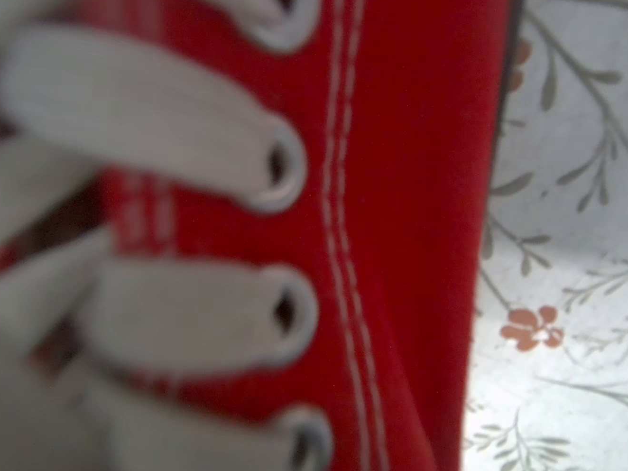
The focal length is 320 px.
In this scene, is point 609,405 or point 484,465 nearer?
point 609,405

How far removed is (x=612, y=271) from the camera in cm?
8.4

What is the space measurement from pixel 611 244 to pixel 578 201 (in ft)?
0.05

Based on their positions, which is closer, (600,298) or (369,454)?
(369,454)

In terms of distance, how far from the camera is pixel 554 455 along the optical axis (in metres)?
0.12

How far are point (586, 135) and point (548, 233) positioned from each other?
0.03m

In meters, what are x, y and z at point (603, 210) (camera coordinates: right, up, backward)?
(0.074, 0.006, -0.076)

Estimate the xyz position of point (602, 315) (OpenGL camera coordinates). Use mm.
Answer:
(86, -22, -91)

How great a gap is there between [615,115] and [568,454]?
4.79 inches

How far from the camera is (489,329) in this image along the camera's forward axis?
3.94 inches

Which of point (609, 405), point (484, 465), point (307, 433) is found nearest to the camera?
point (307, 433)

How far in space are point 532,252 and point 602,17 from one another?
0.05 metres

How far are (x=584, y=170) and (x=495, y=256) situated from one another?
2.9cm

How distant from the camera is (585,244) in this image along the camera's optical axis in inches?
3.21

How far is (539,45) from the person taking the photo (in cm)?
6.2

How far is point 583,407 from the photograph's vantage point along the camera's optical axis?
109 mm

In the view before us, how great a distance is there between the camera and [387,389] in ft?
0.20

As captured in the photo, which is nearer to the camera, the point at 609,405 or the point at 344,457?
the point at 344,457

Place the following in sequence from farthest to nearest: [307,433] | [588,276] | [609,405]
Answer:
[609,405]
[588,276]
[307,433]

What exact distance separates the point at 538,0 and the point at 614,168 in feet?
0.14

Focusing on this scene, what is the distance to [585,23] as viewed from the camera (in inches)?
2.32

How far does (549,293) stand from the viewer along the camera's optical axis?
9.0cm

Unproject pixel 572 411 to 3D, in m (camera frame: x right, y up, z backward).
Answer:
(0.092, -0.058, -0.111)
